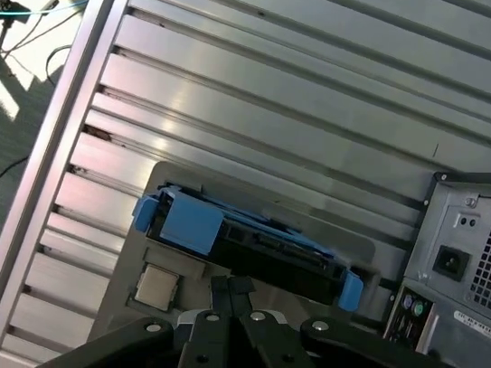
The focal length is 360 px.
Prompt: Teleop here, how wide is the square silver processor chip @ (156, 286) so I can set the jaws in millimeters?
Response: 32

